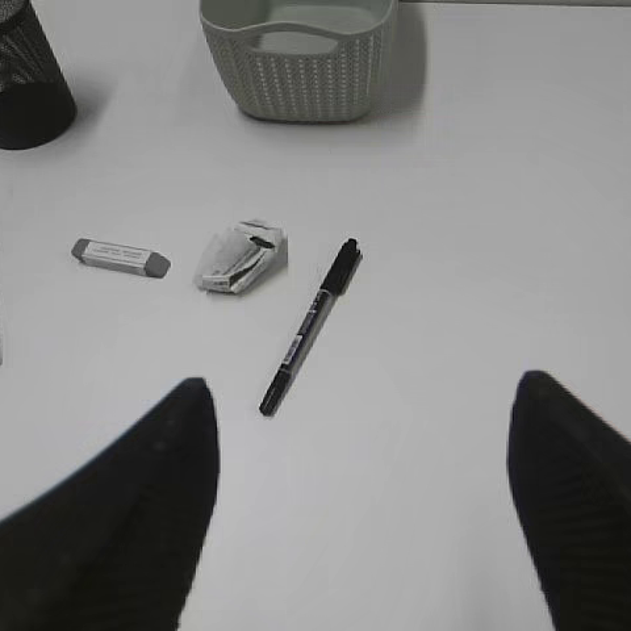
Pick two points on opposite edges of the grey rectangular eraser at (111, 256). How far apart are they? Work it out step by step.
Actual size ≈ 6.7 cm
Edges: (72, 249), (168, 267)
Apparent size = √((168 − 72)² + (267 − 249)²) = 98 px
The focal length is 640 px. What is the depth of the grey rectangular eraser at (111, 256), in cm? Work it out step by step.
Depth = focal length × actual size / apparent size = 640 × 6.7 / 98 = 43.8 cm
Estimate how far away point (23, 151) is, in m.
0.519
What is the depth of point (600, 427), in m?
0.098
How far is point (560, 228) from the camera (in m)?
0.472
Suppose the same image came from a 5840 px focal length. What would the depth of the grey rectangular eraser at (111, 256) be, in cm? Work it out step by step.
Depth = focal length × actual size / apparent size = 5840 × 6.7 / 98 = 399.3 cm
